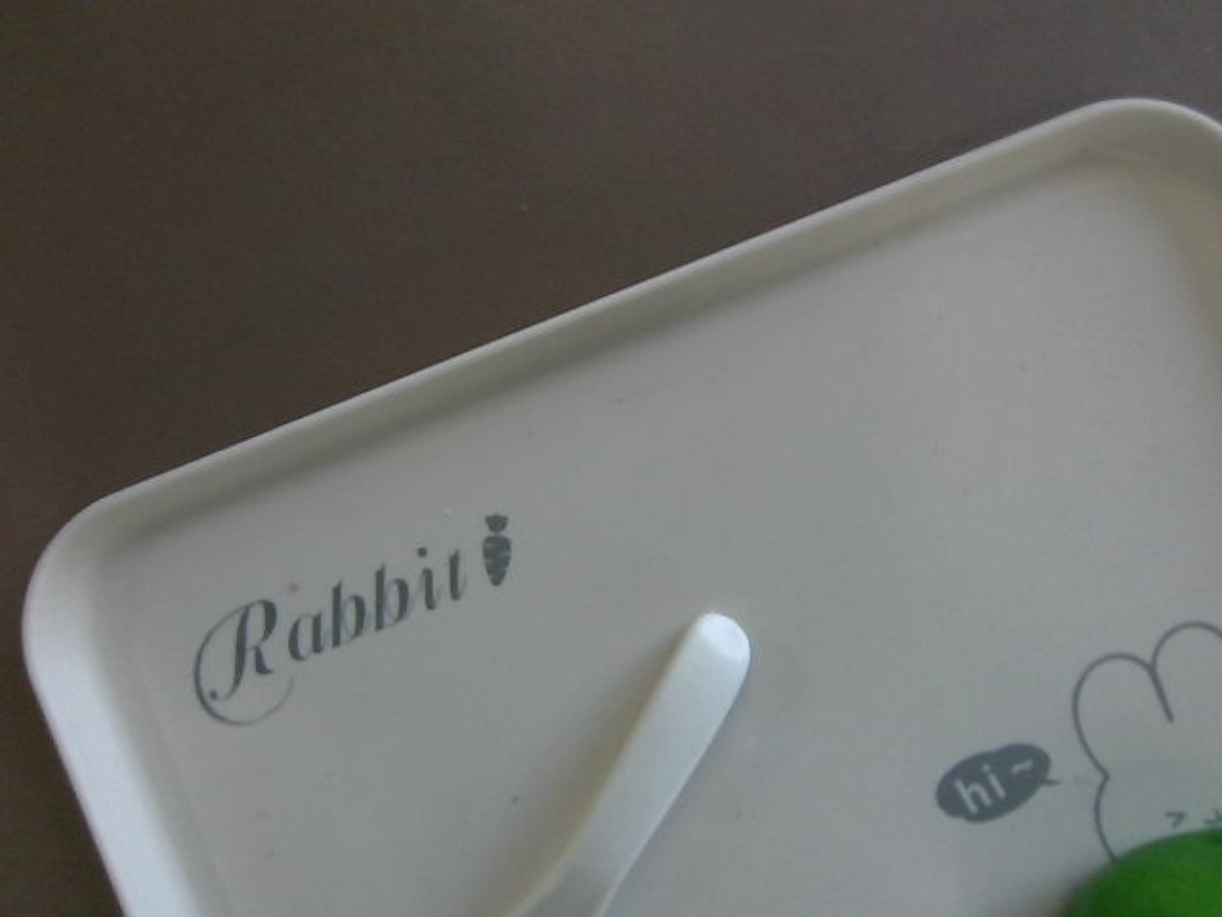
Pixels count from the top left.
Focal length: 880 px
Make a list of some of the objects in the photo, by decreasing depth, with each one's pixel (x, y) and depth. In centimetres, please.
1. white plastic spoon: [705, 673]; 21.3 cm
2. white plastic tray: [944, 444]; 21.2 cm

